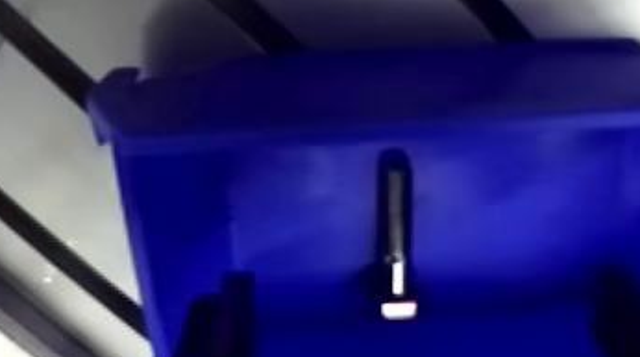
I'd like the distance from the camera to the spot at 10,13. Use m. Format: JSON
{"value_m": 0.198}
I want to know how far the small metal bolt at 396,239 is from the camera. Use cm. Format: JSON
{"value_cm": 21.0}
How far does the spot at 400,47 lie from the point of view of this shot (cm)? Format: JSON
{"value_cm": 20.0}
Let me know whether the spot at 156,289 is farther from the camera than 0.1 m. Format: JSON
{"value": true}
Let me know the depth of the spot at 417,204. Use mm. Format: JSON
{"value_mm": 218}
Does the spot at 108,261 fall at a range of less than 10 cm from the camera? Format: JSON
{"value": false}
